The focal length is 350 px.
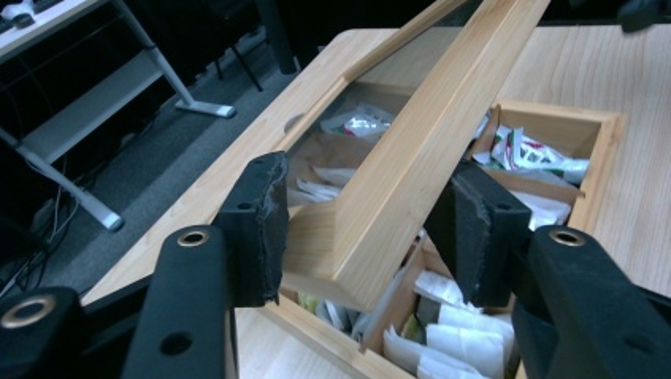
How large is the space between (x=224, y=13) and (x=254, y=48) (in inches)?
24.93

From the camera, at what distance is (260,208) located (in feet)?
0.263

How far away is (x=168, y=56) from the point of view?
80.59 inches

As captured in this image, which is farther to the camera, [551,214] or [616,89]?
[616,89]

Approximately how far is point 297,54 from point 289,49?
41mm

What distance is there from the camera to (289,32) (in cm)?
149.0

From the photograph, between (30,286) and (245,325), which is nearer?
(245,325)

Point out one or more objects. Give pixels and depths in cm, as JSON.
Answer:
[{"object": "red-and-green packet", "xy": [530, 153], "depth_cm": 24.4}]

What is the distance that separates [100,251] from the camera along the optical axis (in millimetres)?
1453

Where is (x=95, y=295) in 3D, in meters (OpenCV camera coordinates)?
(-0.257, 0.114, 0.366)

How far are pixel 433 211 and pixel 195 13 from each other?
7.770 feet

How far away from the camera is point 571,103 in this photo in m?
0.350

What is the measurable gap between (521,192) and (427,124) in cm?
15.8

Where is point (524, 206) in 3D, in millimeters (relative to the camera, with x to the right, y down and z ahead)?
(42, 4, 77)

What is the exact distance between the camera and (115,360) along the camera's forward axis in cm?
6.1

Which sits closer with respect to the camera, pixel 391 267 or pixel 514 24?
pixel 391 267

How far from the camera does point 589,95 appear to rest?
351 millimetres

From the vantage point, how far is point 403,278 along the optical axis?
20.1cm
